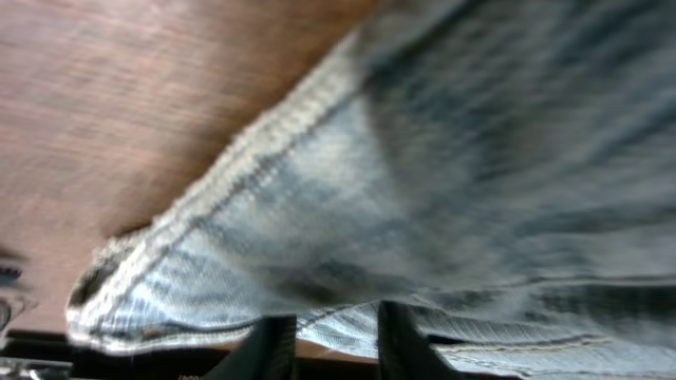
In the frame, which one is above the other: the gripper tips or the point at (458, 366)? The gripper tips
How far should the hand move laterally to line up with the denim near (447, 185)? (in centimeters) Right by 1.6 centimeters
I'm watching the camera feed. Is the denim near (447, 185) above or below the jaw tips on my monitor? Above
